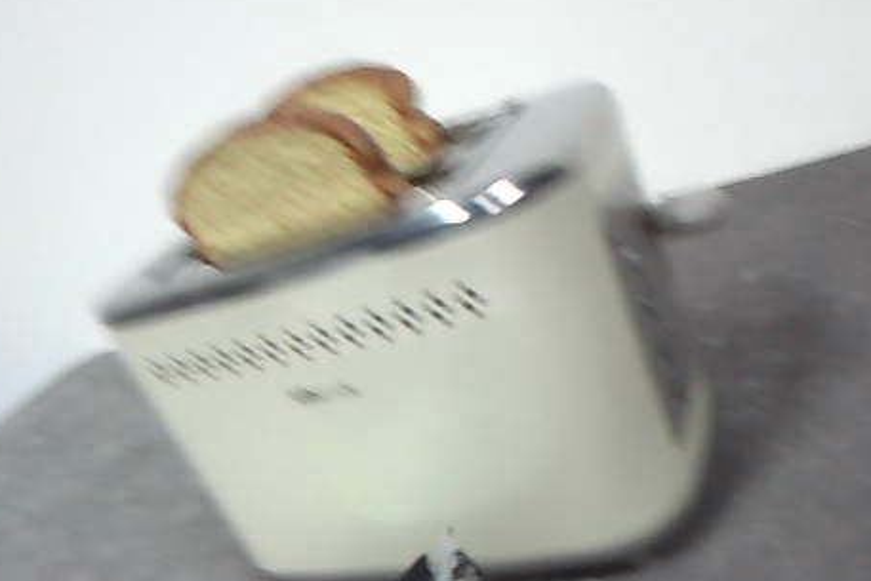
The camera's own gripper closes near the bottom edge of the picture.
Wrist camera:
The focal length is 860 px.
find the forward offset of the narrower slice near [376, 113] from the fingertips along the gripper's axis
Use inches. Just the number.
11.4

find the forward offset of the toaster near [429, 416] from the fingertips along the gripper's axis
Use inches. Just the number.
8.3

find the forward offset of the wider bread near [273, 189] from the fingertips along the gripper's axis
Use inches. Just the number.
9.4

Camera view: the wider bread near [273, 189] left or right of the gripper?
left

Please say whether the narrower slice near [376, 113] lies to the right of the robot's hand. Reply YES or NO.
NO.

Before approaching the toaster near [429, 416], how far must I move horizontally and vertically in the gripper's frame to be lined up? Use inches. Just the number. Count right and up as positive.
-0.2, -2.2

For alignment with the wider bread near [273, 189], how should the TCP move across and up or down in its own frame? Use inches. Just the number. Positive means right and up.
-2.7, 1.2

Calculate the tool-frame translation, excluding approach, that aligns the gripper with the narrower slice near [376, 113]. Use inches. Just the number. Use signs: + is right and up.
-1.2, 2.3

